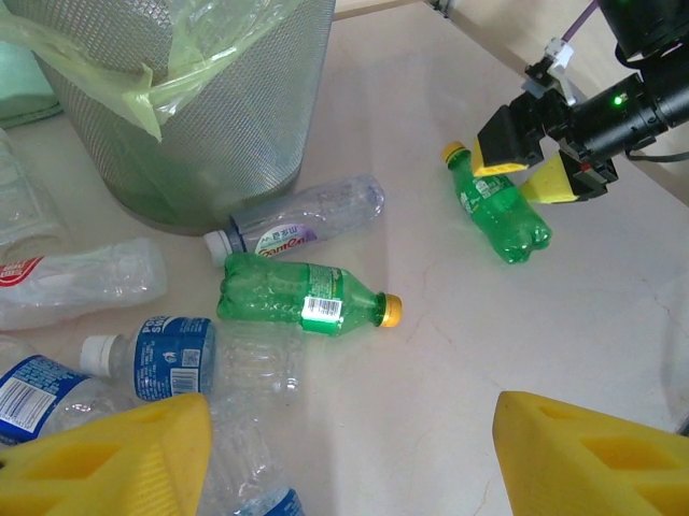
<question>Less than 0.5 m between the lens and pixel (218, 473)?
(A) No (B) Yes</question>
<answer>(B) Yes</answer>
<question>Estimate depth: pixel (112, 38).
(A) 0.227 m (B) 0.132 m</question>
<answer>(A) 0.227 m</answer>
<question>By what amount is pixel (484, 301) deeper than the bin at (215, 117)?
(A) 0.307 m (B) 0.141 m</question>
<answer>(B) 0.141 m</answer>
